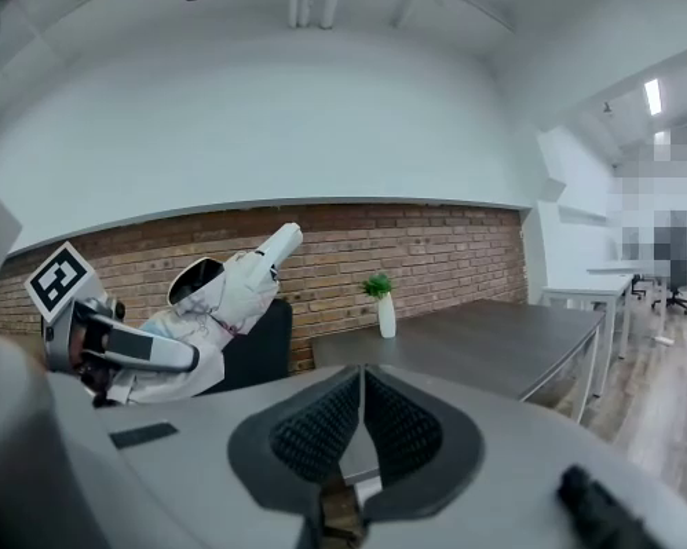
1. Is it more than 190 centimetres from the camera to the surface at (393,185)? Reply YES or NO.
NO
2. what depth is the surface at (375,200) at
about 106.6 centimetres
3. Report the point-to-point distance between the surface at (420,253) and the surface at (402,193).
about 39.5 centimetres
